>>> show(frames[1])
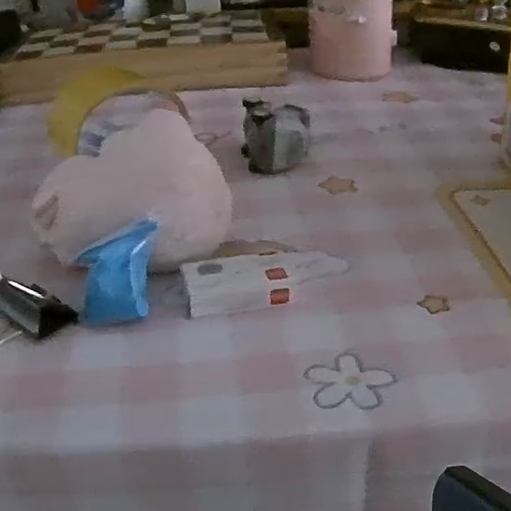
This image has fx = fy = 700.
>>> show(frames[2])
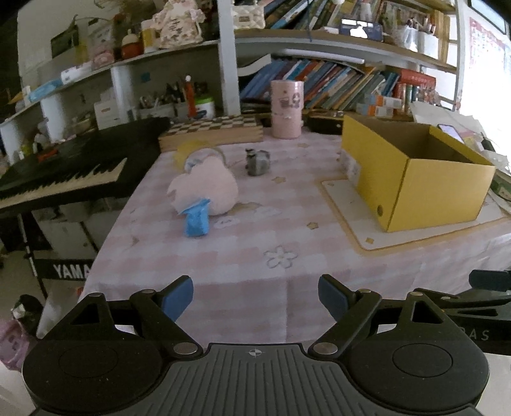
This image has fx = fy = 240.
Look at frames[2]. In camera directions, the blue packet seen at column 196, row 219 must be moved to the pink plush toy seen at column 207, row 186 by 1.4 centimetres to the right, 4.3 centimetres up and 0.5 centimetres forward.
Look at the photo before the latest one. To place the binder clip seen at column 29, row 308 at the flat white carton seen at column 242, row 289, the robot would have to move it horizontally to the right in the image.
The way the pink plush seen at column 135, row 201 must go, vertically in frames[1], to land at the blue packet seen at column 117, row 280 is down.
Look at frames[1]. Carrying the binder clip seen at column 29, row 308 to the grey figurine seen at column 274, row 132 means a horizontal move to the right in the frame.
